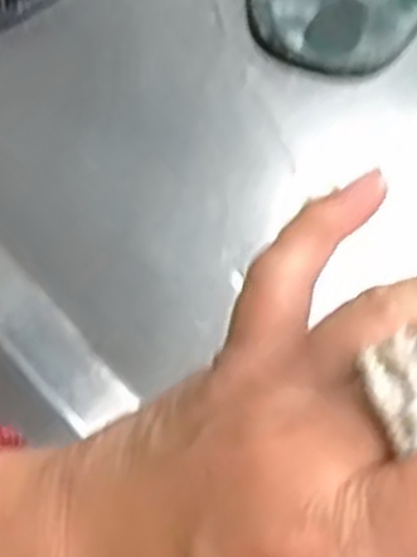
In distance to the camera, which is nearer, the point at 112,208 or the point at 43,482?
the point at 43,482

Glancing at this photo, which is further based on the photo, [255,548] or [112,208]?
[112,208]

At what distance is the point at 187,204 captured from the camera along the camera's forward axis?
14.24 inches

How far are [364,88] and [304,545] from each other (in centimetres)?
20.7

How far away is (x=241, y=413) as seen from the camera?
0.231 meters

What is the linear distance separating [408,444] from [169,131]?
0.192m

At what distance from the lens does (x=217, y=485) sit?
0.221m

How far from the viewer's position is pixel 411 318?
9.02 inches

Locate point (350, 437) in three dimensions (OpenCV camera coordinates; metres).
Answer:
(0.031, 0.035, 0.218)

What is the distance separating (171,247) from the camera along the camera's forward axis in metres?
0.358

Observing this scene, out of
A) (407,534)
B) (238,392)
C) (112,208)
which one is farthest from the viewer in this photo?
(112,208)

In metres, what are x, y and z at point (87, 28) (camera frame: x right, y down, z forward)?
(-0.046, -0.095, 0.387)

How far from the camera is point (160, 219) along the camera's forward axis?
1.184 feet

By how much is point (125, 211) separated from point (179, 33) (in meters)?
0.074

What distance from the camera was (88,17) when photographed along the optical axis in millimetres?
389

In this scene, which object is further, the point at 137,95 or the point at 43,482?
the point at 137,95

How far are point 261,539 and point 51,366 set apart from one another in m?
0.148

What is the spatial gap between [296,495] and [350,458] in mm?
14

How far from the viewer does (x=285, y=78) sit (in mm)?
373

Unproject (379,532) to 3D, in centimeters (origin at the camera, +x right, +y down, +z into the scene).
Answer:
(3.6, 5.3, 20.8)

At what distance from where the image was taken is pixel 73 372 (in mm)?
345

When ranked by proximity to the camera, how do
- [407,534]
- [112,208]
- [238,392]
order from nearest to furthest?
[407,534], [238,392], [112,208]

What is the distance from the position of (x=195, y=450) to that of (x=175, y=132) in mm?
168
